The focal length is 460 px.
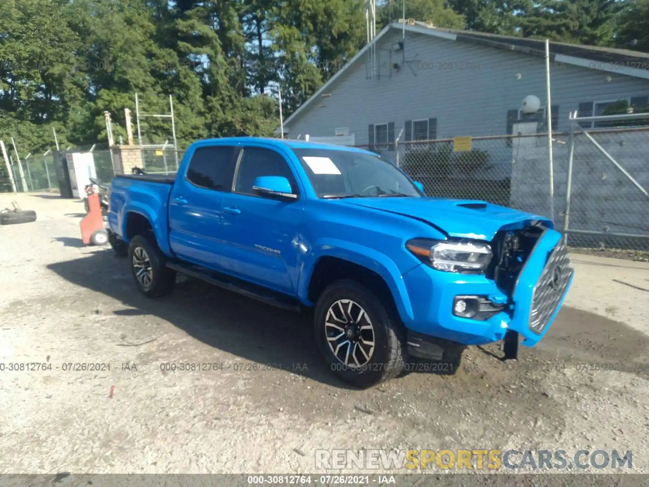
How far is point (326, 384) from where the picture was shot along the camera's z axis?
3670 mm

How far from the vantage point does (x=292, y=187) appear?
401 cm

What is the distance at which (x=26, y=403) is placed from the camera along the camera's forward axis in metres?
3.51

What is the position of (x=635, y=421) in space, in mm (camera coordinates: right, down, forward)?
(2138, 1222, 3184)

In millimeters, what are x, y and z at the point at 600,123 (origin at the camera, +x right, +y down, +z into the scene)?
(7175, -3102, 12016)

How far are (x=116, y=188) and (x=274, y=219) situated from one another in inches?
133

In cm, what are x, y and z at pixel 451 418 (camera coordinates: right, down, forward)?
(88, 122, 322)

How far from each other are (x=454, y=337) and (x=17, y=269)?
7505mm

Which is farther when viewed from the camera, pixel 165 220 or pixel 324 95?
pixel 324 95

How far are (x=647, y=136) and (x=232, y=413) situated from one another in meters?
7.70

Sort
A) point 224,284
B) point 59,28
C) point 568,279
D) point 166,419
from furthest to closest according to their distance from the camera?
point 59,28, point 224,284, point 568,279, point 166,419

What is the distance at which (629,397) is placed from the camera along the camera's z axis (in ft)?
11.4

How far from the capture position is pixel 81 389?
12.1 feet

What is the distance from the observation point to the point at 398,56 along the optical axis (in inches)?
643

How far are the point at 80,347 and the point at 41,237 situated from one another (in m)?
7.54

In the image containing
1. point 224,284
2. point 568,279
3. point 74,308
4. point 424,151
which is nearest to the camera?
point 568,279

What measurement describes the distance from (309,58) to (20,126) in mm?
22440

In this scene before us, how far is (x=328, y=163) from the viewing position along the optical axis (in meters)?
4.30

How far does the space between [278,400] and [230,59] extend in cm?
3561

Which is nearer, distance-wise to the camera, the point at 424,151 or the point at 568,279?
the point at 568,279

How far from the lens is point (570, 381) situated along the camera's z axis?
3.71 meters

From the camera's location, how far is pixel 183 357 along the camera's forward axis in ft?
13.6

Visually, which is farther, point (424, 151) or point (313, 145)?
point (424, 151)
